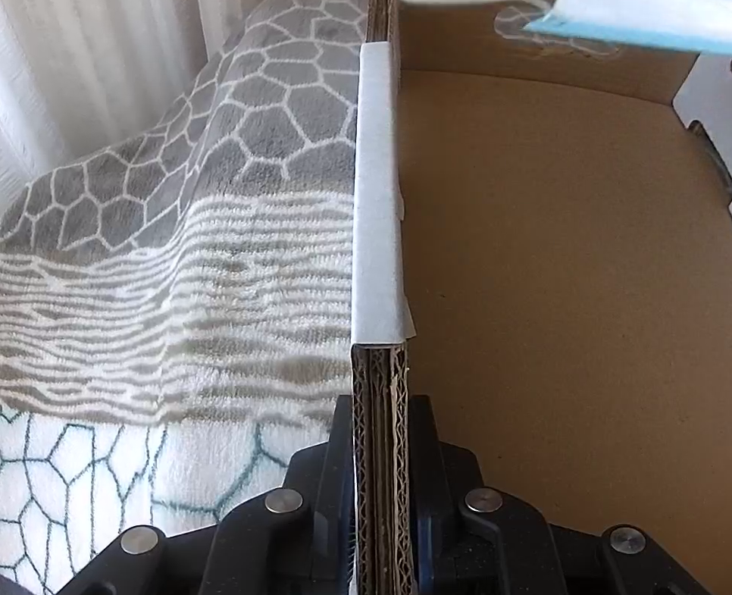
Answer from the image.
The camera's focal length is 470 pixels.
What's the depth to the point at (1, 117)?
213 millimeters
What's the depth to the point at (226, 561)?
62 millimeters
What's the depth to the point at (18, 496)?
171 millimeters
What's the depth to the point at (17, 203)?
229 millimeters
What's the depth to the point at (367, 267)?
84 millimeters
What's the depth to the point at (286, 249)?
161 millimeters
